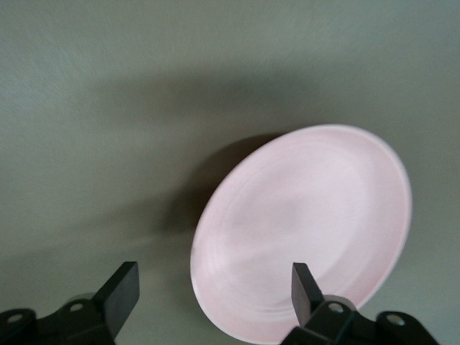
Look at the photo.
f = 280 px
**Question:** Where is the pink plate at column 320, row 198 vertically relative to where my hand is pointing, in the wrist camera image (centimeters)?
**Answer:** The pink plate is 3.5cm up.

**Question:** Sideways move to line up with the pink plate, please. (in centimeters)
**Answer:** Around 8.9cm to the right.

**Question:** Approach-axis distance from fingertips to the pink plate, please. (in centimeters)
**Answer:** I'd say 8.8cm.

